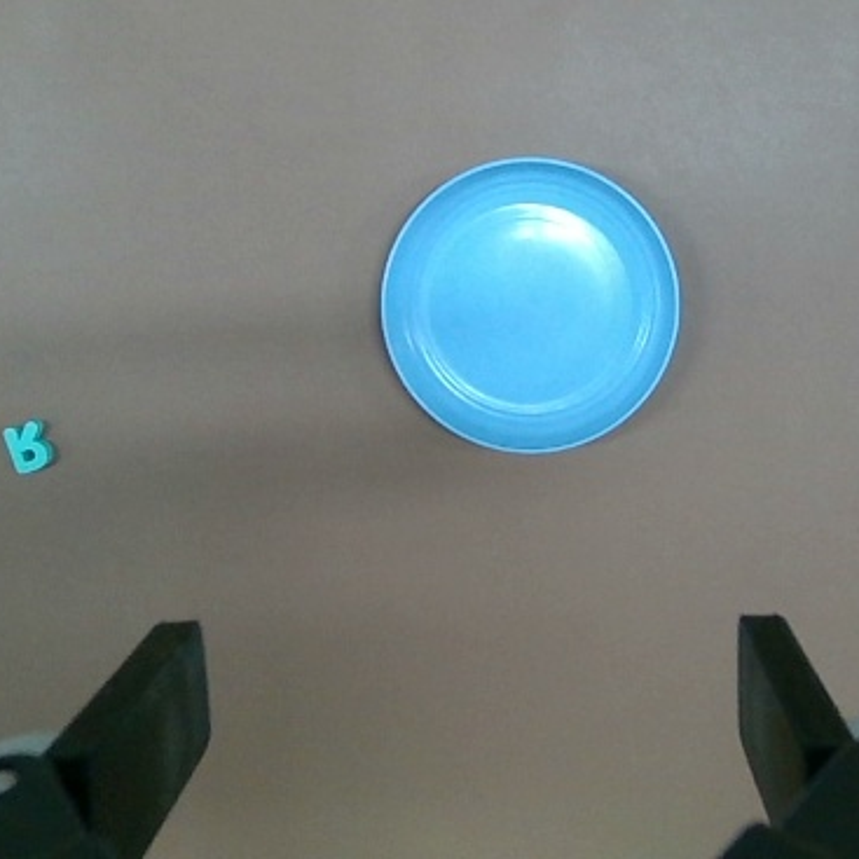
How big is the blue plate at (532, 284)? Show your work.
Real size ≈ 19.6 cm
Edges: (382, 306), (677, 306)
Apparent size = 677 − 382 = 295 px
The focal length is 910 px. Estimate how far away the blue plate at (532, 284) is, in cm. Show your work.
Depth = focal length × real size ÷ apparent size = 910 × 19.6 ÷ 295 = 60.5 cm
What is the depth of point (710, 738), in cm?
65.5
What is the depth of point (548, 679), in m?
0.652
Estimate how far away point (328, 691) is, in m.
0.655
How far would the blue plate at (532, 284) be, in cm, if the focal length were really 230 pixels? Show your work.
Depth = focal length × real size ÷ apparent size = 230 × 19.6 ÷ 295 = 15.3 cm
